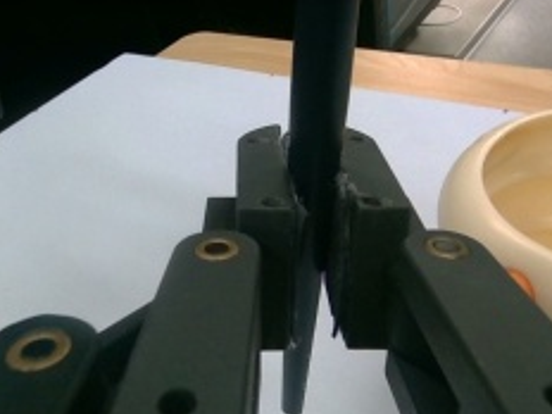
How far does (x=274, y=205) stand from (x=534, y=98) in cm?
38.1

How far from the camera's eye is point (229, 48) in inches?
22.17

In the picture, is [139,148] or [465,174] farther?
[139,148]

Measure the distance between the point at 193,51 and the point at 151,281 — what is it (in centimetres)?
35.3

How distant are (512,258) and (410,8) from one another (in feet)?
6.082

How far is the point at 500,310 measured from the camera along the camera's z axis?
0.210 feet

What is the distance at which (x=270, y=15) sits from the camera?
1468 millimetres

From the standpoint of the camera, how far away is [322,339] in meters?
0.253

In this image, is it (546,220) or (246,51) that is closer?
(546,220)

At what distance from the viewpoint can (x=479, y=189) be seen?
16.4 cm

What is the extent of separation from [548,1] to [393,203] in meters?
2.283

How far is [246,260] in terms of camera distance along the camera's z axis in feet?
0.241

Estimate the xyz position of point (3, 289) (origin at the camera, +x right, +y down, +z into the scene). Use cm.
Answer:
(-17.0, 5.1, 32.0)

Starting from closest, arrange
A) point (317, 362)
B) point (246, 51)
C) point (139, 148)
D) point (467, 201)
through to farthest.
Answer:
point (467, 201) < point (317, 362) < point (139, 148) < point (246, 51)

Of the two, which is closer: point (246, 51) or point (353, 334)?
point (353, 334)

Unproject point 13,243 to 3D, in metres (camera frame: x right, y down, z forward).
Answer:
(-0.179, 0.025, 0.349)

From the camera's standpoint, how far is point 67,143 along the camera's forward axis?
432mm

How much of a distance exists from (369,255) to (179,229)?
26.0 cm

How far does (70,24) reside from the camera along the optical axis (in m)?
1.171

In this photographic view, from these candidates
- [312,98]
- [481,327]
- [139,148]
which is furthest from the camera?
[139,148]

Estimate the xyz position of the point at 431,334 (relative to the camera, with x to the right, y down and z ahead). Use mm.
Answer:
(20, 17, 69)

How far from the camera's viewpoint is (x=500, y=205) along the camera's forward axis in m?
0.209

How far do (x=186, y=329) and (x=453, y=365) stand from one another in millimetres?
32
